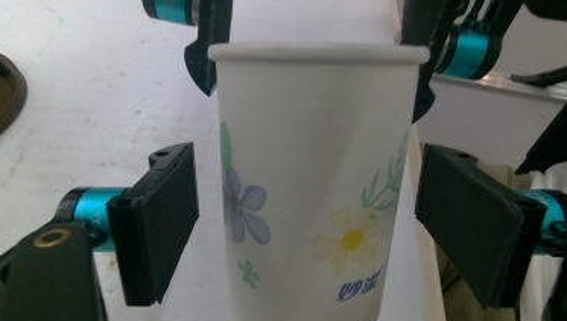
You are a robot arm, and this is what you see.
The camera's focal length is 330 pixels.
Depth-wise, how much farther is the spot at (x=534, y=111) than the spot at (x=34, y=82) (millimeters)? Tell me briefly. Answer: I'd say 753 mm.
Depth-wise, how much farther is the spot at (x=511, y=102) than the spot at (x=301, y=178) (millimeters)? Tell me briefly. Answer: I'd say 946 mm.
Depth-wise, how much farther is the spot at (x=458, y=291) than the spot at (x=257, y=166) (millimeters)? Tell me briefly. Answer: I'd say 199 mm.
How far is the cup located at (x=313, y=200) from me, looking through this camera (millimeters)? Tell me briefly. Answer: Estimated at 78 mm.
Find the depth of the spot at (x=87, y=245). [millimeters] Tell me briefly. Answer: That's 62 mm.
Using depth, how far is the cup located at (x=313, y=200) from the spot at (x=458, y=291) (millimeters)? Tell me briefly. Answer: They're about 265 mm apart.
